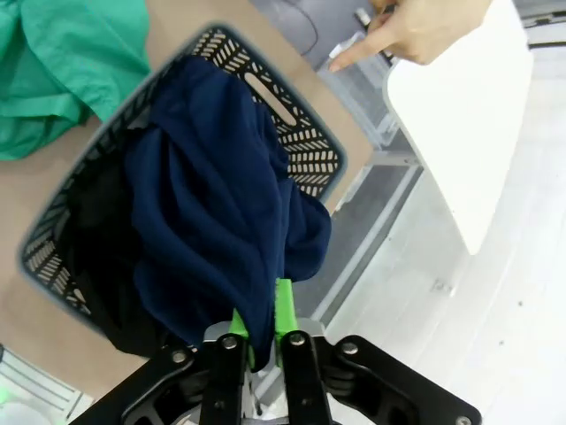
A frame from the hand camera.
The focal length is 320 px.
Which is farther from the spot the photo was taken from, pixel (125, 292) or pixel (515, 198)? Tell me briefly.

Pixel (515, 198), by depth.

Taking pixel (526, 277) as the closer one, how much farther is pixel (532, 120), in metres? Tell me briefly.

Pixel (532, 120) is farther by 0.41 metres.

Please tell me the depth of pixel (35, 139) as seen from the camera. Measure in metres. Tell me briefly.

Depth: 0.28 metres.

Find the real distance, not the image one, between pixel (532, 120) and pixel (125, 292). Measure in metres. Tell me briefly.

Somewhere around 2.16 metres.

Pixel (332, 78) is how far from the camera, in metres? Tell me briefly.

1.41 metres.

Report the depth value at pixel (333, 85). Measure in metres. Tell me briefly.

Close to 1.42 metres.

